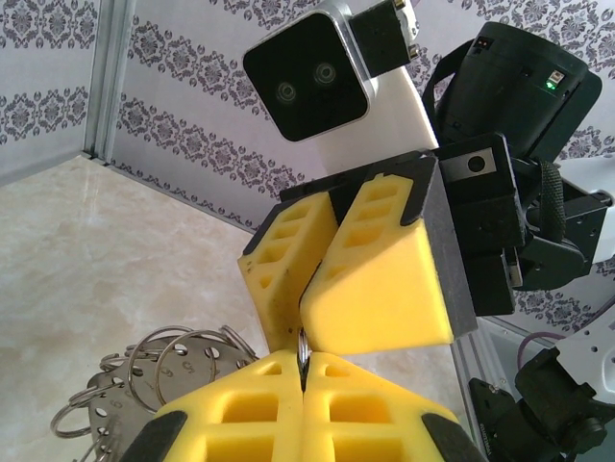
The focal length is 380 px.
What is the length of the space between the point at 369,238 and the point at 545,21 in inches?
24.26

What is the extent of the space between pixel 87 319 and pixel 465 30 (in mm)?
628

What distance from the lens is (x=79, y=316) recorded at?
15.67 inches

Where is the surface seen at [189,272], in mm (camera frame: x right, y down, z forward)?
(-153, 53, 519)

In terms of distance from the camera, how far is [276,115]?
6.22 inches

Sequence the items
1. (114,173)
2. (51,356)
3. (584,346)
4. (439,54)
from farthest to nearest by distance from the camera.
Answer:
1. (114,173)
2. (439,54)
3. (584,346)
4. (51,356)

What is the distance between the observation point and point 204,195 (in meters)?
0.750

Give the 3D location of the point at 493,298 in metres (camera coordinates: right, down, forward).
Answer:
(0.073, 0.024, 0.142)

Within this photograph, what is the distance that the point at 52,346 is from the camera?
1.180ft

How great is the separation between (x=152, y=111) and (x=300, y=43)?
63.6cm

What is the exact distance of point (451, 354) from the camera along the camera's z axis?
59.6cm

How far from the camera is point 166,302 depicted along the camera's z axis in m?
0.460

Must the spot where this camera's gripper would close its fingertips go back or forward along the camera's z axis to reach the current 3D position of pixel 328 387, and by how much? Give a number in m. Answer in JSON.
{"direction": "back", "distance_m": 0.021}

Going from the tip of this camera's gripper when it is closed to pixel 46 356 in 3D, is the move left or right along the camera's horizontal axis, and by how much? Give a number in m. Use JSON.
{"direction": "left", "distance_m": 0.238}

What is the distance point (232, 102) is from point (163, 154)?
6.91 inches

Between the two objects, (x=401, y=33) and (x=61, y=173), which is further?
(x=61, y=173)

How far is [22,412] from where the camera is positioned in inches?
12.03

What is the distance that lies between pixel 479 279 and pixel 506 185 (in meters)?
0.036

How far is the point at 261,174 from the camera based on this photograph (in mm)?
709

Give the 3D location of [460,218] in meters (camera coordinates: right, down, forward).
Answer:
(0.060, -0.006, 0.143)

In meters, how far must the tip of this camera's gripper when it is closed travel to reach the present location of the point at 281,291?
0.022

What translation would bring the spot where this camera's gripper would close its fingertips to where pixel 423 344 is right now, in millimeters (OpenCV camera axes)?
(31, -6, 3)

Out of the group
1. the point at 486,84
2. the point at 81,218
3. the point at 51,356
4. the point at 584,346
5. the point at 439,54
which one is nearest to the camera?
the point at 486,84

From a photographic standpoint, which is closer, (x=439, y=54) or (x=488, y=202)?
(x=488, y=202)

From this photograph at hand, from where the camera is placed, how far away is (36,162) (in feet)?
1.980

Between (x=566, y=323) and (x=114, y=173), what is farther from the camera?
(x=566, y=323)

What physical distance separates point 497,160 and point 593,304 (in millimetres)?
758
